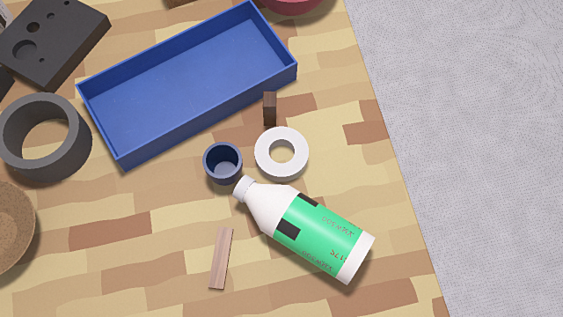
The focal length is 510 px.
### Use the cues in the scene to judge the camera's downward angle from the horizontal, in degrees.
68

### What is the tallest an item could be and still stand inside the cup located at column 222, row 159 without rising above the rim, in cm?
4.0

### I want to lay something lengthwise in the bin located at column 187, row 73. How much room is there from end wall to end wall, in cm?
24.5

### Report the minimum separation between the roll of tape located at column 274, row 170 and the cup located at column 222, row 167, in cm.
1.7

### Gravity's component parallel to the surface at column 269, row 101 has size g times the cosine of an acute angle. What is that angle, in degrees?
89

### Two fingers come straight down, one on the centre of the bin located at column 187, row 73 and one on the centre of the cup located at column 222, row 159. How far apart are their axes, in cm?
12.6

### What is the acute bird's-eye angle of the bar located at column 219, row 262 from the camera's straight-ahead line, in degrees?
5

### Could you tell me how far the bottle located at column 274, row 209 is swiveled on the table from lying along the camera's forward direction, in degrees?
59

